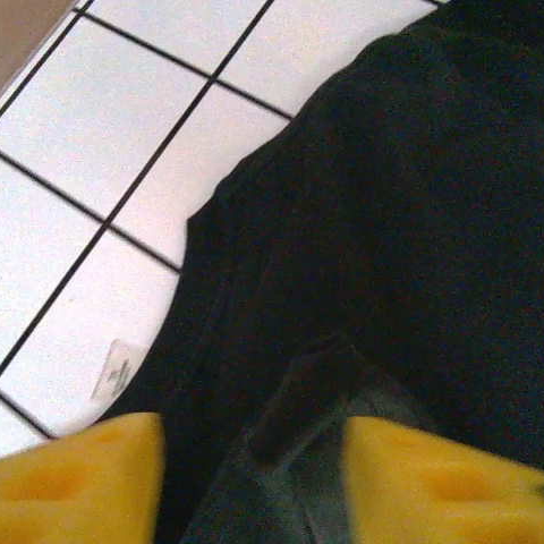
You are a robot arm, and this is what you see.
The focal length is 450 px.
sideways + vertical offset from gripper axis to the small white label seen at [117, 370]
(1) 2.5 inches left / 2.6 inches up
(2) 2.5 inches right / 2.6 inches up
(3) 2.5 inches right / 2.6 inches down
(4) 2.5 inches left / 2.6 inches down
4
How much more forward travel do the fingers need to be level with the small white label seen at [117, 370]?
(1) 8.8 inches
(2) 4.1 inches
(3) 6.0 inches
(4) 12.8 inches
2
